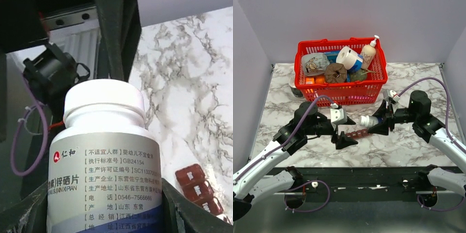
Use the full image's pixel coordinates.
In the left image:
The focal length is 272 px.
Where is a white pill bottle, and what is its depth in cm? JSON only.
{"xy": [104, 210], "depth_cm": 9.6}
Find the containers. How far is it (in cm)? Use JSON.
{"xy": [199, 189], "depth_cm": 38.8}
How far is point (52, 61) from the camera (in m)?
0.456
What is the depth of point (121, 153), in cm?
10.3
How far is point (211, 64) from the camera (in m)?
0.551
